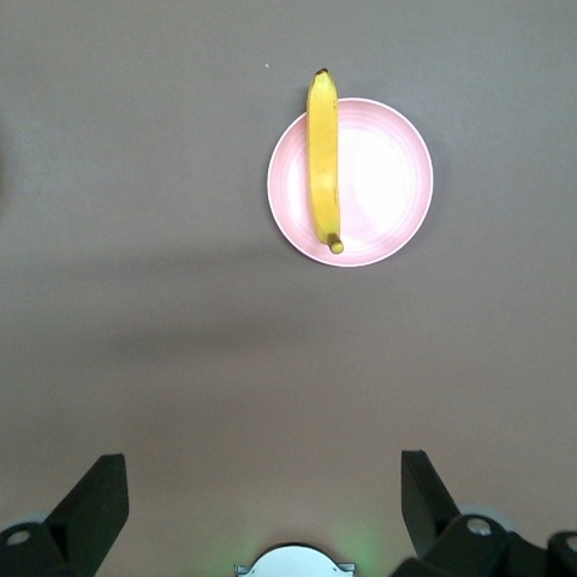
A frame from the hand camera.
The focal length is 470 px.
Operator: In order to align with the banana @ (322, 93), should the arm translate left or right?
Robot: right
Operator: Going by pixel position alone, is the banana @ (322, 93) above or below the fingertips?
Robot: above
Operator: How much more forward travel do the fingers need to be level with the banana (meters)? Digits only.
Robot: 0.356
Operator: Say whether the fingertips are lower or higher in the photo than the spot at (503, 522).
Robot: higher
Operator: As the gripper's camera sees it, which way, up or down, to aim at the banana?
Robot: up
